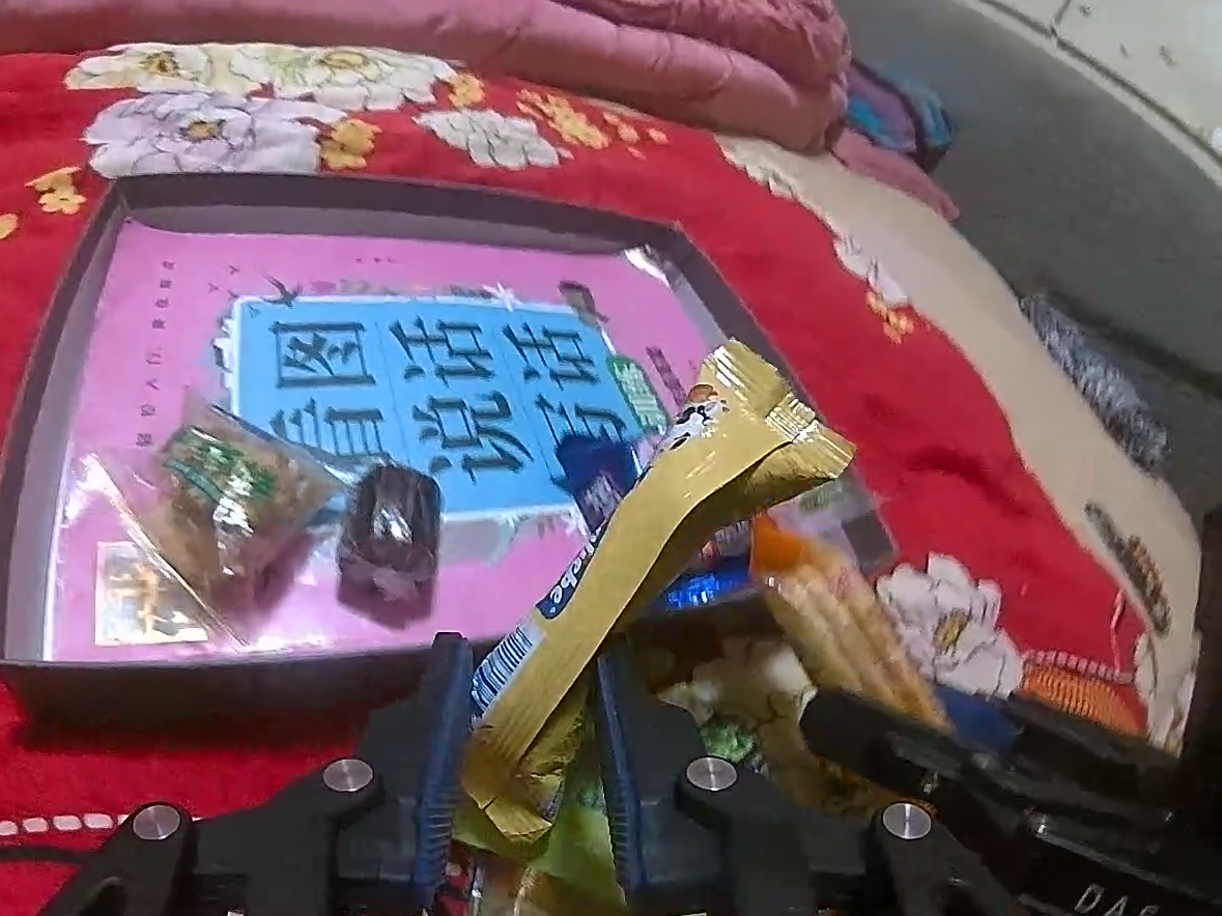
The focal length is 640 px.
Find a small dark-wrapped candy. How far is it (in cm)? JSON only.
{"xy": [390, 535], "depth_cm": 16.7}
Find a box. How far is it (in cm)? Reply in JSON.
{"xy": [32, 440], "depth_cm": 14.5}
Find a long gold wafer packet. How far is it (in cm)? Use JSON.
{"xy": [653, 535], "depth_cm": 11.3}
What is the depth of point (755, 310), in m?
0.35
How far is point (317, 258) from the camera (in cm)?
26.2
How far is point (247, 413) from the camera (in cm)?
20.2
